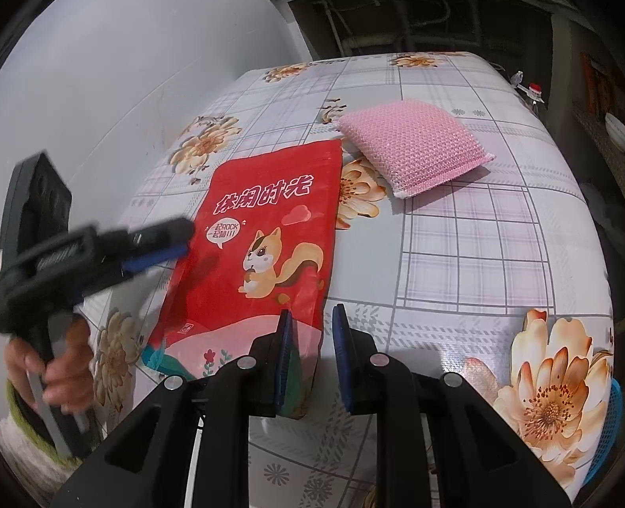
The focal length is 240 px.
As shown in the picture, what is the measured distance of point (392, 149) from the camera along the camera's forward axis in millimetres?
144

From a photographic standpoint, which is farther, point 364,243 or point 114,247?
point 364,243

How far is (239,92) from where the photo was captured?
40.7 cm

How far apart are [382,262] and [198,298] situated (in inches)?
5.01

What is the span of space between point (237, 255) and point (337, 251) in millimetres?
71

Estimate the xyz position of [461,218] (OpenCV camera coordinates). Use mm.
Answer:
(96, -23, 134)

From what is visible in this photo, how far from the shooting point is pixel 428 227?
13.9 cm

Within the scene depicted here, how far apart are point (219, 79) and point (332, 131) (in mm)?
469

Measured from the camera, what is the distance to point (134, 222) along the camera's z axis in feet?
0.89

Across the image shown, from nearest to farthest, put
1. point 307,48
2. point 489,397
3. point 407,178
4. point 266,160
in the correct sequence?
point 489,397 < point 407,178 < point 266,160 < point 307,48

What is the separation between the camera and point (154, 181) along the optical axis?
1.007 ft

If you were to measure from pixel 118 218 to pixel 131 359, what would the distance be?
0.849 ft

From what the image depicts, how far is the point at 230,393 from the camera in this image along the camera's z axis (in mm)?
60

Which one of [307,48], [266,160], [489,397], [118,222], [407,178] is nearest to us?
[489,397]

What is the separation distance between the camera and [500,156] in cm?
14.5

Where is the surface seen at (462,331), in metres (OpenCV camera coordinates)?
(0.077, 0.039, 0.103)

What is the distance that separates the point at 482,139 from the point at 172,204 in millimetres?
339

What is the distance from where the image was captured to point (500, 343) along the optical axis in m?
0.09

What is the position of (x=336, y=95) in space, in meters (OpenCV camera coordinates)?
(0.033, -0.214, 0.276)

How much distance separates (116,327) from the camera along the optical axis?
187 millimetres

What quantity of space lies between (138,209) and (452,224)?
37.5cm
